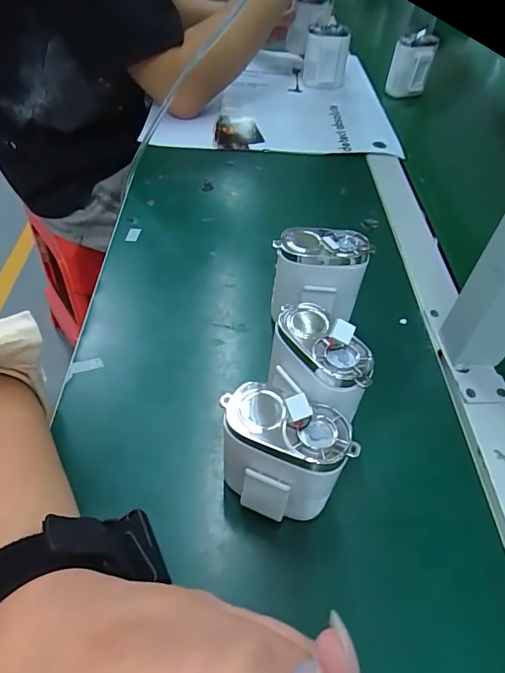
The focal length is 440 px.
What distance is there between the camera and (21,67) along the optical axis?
2.139 ft

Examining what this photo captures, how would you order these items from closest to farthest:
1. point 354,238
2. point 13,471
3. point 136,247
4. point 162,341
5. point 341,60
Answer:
point 13,471, point 354,238, point 162,341, point 136,247, point 341,60

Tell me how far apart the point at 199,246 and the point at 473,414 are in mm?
312

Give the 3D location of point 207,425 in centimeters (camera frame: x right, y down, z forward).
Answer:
(-3.2, 6.3, 31.4)

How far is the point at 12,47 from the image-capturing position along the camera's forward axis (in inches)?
25.28

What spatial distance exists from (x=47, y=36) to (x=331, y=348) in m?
0.676

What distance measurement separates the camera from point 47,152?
0.737 meters

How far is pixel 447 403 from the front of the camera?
333mm

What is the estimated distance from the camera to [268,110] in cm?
69.4

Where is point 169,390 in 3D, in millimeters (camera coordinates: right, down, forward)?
(-63, 42, 337)

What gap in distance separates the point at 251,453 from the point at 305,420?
0.033 m

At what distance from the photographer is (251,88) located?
0.730 metres

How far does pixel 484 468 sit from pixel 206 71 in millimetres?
598

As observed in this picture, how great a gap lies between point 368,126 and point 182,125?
0.367 m

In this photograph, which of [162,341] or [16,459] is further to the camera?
[162,341]

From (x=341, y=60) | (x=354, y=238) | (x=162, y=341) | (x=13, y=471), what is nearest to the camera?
(x=13, y=471)

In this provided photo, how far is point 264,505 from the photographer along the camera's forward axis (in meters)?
0.254

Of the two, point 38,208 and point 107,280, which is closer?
point 107,280

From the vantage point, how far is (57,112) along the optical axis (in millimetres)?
678

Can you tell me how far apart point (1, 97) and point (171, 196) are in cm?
38.9

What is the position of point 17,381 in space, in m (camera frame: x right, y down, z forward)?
(-0.148, 0.029, 0.278)

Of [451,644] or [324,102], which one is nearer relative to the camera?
[451,644]

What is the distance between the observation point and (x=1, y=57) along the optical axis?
64.5 centimetres
